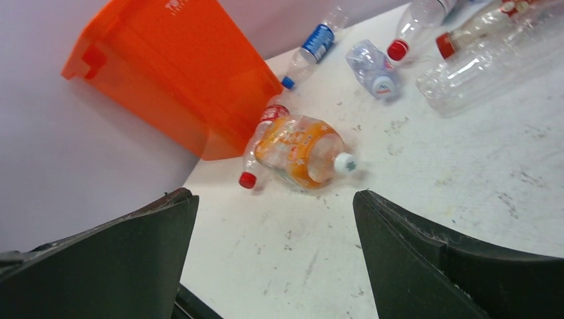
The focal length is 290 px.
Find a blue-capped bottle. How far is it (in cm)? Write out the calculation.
Pixel: (308, 56)
Edges: (305, 42), (324, 55)
Size in pixels = √((324 - 305)² + (55 - 42)²) = 23 px
Real size ≈ 5.6 cm
Depth = focal length × real size / size in pixels = 290 × 5.6 / 23 = 70.6 cm
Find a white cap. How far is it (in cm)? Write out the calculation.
Pixel: (345, 164)
Edges: (334, 163), (356, 163)
Size in pixels = 356 - 334 = 22 px
Real size ≈ 3.1 cm
Depth = focal length × real size / size in pixels = 290 × 3.1 / 22 = 40.9 cm
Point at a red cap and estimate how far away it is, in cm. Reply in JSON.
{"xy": [398, 49], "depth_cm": 47.5}
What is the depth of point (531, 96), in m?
0.324
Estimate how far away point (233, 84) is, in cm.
63.9
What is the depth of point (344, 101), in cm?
55.2
